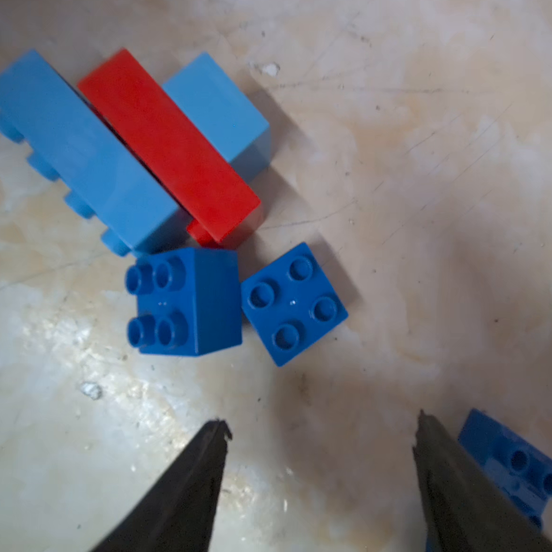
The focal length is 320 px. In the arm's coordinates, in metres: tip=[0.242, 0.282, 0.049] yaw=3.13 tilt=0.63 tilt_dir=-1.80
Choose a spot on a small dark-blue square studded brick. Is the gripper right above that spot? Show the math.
Small dark-blue square studded brick: at (293, 309)
Spot straight below the gripper: (304, 409)
Offset right in the picture ≈ -0.006 m
Offset up in the picture ≈ 0.039 m
Picture right, in the arm's axes = (cos(yaw), sin(yaw)) = (cos(3.13), sin(3.13)) = (-1.000, 0.012)
Picture up, in the arm's axes = (-sin(yaw), cos(yaw)) = (-0.012, -1.000)
Move = offset right × picture right + offset up × picture up = -0.006 × (-1.000, 0.012) + 0.039 × (-0.012, -1.000) = (0.006, -0.039) m
New position = tip + move = (0.242, 0.282) + (0.006, -0.039) = (0.248, 0.243) m
Length of the move = √(0.006² + (-0.039)²) = 0.039 m
Lined up (within 0.02 m)? 0.039 ≥ 0.02, so no
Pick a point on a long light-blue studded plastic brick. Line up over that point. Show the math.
Long light-blue studded plastic brick: at (45, 114)
Spot straight below the gripper: (304, 409)
Offset right in the picture ≈ -0.086 m
Offset up in the picture ≈ 0.094 m
Picture right, in the arm's axes = (cos(yaw), sin(yaw)) = (cos(3.13), sin(3.13)) = (-1.000, 0.012)
Picture up, in the arm's axes = (-sin(yaw), cos(yaw)) = (-0.012, -1.000)
Move = offset right × picture right + offset up × picture up = -0.086 × (-1.000, 0.012) + 0.094 × (-0.012, -1.000) = (0.085, -0.095) m
New position = tip + move = (0.242, 0.282) + (0.085, -0.095) = (0.327, 0.187) m
Length of the move = √(0.085² + (-0.095)²) = 0.127 m
Lined up already (within 0.02 m)? 0.127 ≥ 0.02, so no
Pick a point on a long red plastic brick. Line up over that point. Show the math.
Long red plastic brick: at (161, 136)
Spot straight below the gripper: (304, 409)
Offset right in the picture ≈ -0.052 m
Offset up in the picture ≈ 0.090 m
Picture right, in the arm's axes = (cos(yaw), sin(yaw)) = (cos(3.13), sin(3.13)) = (-1.000, 0.012)
Picture up, in the arm's axes = (-sin(yaw), cos(yaw)) = (-0.012, -1.000)
Move = offset right × picture right + offset up × picture up = -0.052 × (-1.000, 0.012) + 0.090 × (-0.012, -1.000) = (0.051, -0.091) m
New position = tip + move = (0.242, 0.282) + (0.051, -0.091) = (0.293, 0.191) m
Length of the move = √(0.051² + (-0.091)²) = 0.104 m
Lined up already (within 0.02 m)? 0.104 ≥ 0.02, so no
